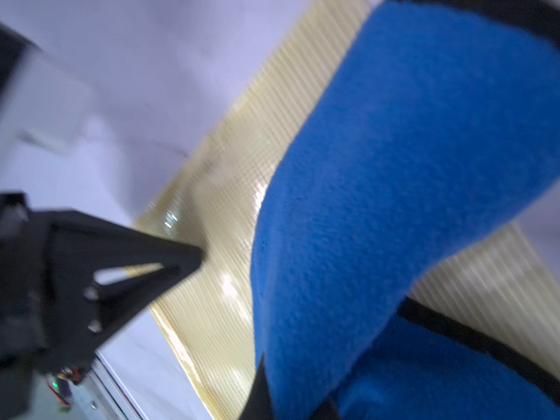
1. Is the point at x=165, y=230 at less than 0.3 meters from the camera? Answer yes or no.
Yes.
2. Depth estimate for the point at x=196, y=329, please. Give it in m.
About 0.195 meters.
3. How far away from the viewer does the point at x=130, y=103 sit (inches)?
About 6.9 inches.
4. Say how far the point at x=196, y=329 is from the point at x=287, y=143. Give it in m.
About 0.159 meters.
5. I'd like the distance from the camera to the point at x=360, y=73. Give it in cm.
About 9.3 centimeters.
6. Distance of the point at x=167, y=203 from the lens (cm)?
About 17.9 centimeters.
